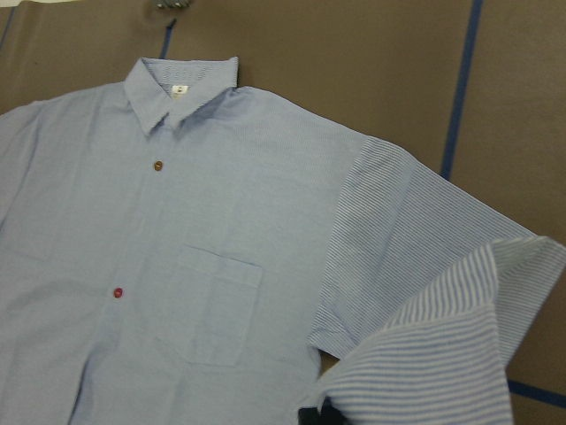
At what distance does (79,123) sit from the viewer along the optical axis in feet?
2.014

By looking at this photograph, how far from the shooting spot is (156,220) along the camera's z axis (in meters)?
0.513

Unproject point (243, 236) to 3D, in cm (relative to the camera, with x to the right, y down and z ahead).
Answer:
(-4.6, 2.9, 46.2)

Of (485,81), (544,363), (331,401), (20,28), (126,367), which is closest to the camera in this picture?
(331,401)

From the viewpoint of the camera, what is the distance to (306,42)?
1.613 ft

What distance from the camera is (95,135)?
59.6cm

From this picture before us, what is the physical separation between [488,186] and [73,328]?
514 mm

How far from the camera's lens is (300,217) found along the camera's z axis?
0.441m

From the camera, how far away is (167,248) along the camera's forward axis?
1.624 ft

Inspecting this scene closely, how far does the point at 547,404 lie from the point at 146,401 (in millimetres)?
395

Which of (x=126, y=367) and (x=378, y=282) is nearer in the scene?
(x=378, y=282)

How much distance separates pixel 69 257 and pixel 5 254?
0.136 meters

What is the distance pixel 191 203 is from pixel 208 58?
0.199 meters

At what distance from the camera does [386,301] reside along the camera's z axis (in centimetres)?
38.9

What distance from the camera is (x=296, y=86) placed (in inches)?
19.00

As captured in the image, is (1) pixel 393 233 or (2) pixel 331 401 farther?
(1) pixel 393 233

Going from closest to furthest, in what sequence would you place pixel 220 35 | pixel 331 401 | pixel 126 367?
pixel 331 401 → pixel 126 367 → pixel 220 35

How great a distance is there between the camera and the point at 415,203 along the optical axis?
0.398 metres

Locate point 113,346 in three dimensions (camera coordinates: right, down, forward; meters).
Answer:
(-0.207, 0.164, 0.496)

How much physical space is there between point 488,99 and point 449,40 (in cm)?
7.9

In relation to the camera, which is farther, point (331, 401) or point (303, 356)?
point (303, 356)

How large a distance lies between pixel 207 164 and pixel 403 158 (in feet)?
0.770

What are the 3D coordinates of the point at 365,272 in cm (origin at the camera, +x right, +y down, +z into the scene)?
(8.0, 6.0, 40.3)
